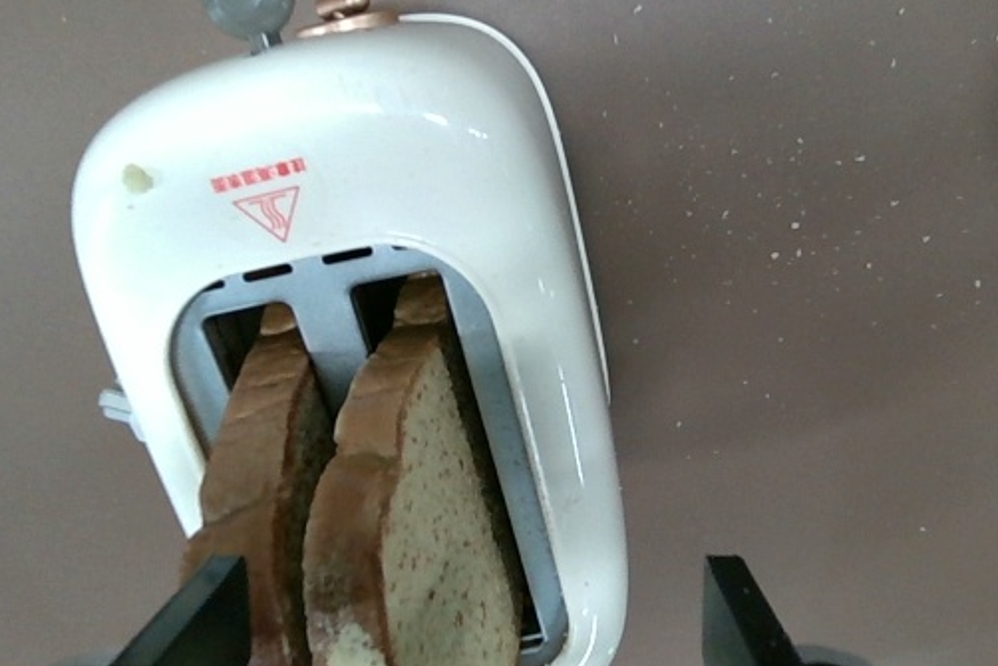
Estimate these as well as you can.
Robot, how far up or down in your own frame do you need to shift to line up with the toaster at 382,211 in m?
Up by 0.077 meters.
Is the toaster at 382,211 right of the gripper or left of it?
Left.
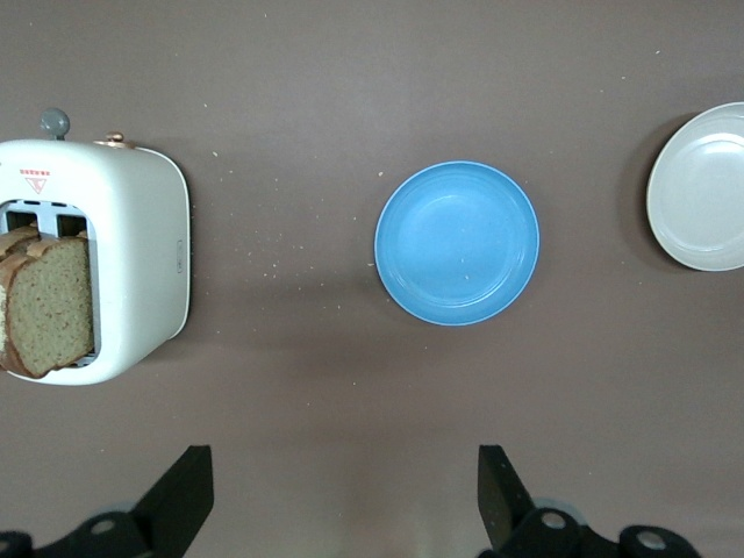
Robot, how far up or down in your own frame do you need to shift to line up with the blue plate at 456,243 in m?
Up by 0.077 meters.
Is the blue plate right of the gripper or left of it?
Right.
